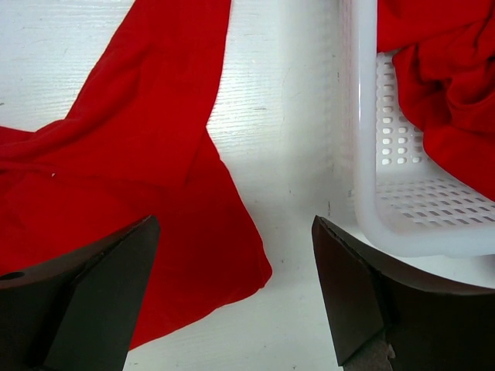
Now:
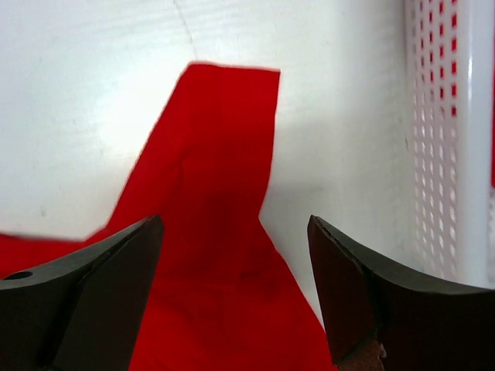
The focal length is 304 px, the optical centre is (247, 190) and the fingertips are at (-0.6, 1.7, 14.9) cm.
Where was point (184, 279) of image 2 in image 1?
[133, 176]
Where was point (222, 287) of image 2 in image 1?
[168, 187]
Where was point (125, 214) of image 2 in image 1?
[84, 106]
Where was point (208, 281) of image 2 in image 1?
[155, 180]
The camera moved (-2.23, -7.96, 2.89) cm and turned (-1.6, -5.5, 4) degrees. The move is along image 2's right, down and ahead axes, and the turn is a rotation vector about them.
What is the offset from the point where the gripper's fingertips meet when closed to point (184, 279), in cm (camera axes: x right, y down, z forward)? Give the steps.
In image 1: (133, 176)
Lens distortion: small
With the camera's turn undone = (133, 176) rotated by (1.6, 5.5, -4) degrees = (164, 175)
Disparity in y = 175 − 279 = -104 px
Pixels from centre = 175 − 190 = -15 px
Depth = (focal length × move down − pixels from centre × move ahead) / disparity = (304 × (-7.96) − (-15) × 2.89) / (-104) = (-2419.84 − (-43.35)) / (-104) = -2376.49 / (-104) = 22.9 cm
Right of the camera = (x − centre x) × depth / focal length = (184 − 247) × 22.9 / 304 = -4.7 cm
Down from the camera = (y − centre y) × depth / focal length = (279 − 190) × 22.9 / 304 = 6.7 cm
From the fingertips = (right, down, depth) − fingertips = (-4.7, 6.7, 22.9) − (-0.6, 1.7, 14.9) = (-4.1, 5.0, 8.0) cm
Would closing now pinch that exact spot? no
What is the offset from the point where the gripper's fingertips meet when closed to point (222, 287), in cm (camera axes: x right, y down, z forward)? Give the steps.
In image 1: (168, 187)
Lens distortion: small
With the camera's turn undone = (168, 187) rotated by (1.6, 5.5, -4) degrees = (198, 183)
Disparity in y = 183 − 287 = -104 px
Pixels from centre = 183 − 190 = -7 px
Depth = (focal length × move down − pixels from centre × move ahead) / disparity = (304 × (-7.96) − (-7) × 2.89) / (-104) = (-2419.84 − (-20.23)) / (-104) = -2399.61 / (-104) = 23.1 cm
Right of the camera = (x − centre x) × depth / focal length = (222 − 247) × 23.1 / 304 = -1.9 cm
Down from the camera = (y − centre y) × depth / focal length = (287 − 190) × 23.1 / 304 = 7.4 cm
From the fingertips = (right, down, depth) − fingertips = (-1.9, 7.4, 23.1) − (-0.6, 1.7, 14.9) = (-1.3, 5.7, 8.2) cm
Would closing now pinch that exact spot? no
